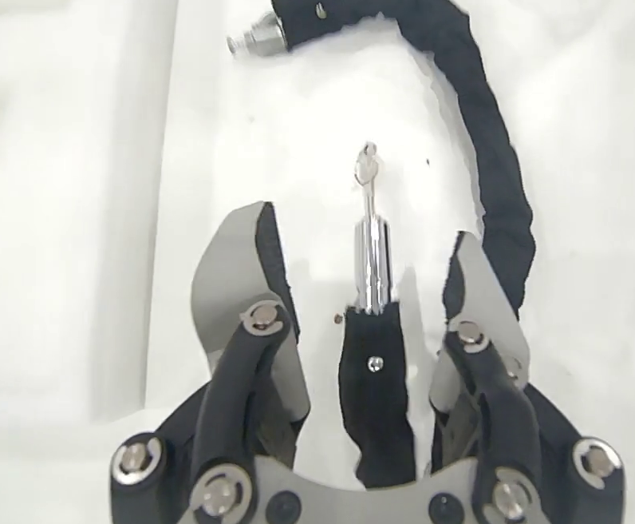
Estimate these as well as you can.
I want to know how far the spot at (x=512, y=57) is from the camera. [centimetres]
22.1 cm.
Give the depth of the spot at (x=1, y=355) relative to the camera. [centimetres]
20.0 cm.
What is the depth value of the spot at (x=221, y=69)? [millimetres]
246 mm.
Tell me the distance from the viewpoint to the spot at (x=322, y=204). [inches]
8.9 in.
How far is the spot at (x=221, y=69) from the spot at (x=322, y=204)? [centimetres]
11.2 cm.
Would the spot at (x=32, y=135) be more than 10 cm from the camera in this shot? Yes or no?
Yes.
